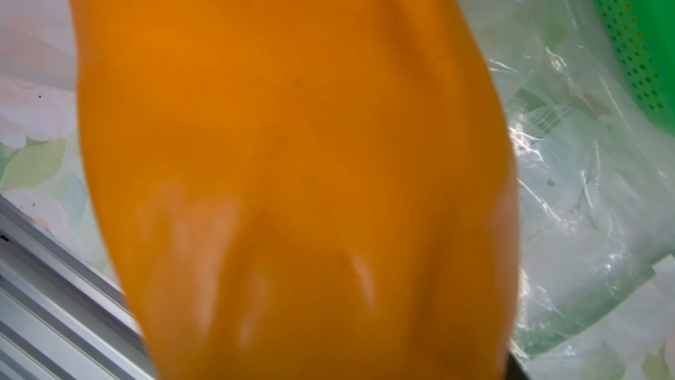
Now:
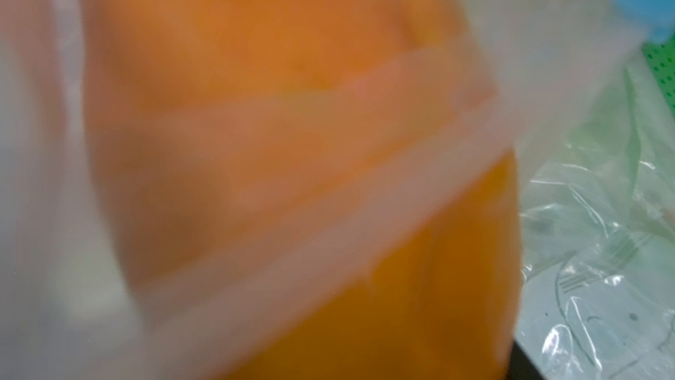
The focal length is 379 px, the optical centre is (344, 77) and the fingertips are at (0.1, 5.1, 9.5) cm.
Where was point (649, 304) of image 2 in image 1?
[565, 166]
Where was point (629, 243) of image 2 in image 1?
[553, 114]
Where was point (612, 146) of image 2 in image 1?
[544, 31]
